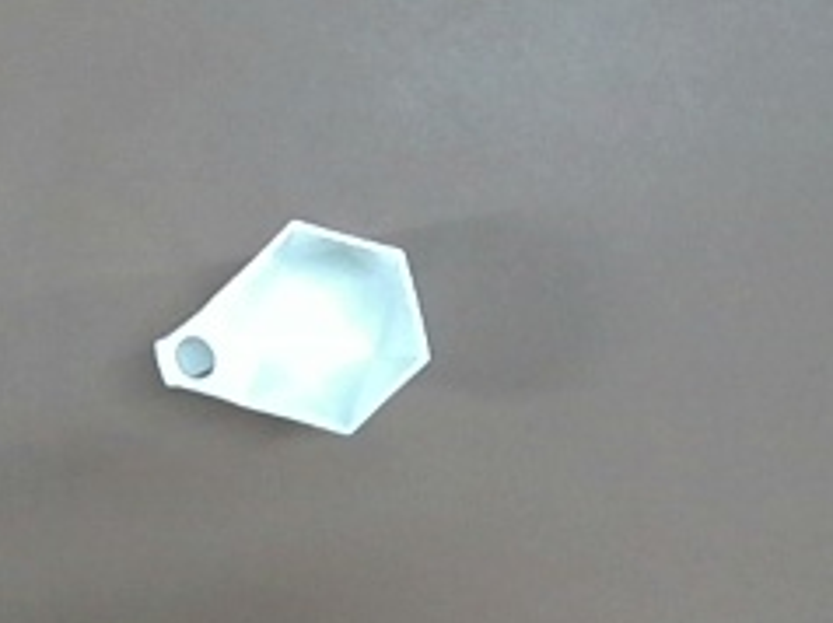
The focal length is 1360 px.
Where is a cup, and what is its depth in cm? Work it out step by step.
Pixel: (302, 334)
Endpoints: (237, 404), (403, 253)
Size in the image = √((403 - 237)² + (404 - 253)²) = 224 px
Real size ≈ 9.6 cm
Depth = focal length · real size / size in the image = 1360 · 9.6 / 224 = 58.3 cm
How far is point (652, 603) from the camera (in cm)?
65.1
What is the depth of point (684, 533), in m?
0.646
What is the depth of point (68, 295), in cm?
63.1
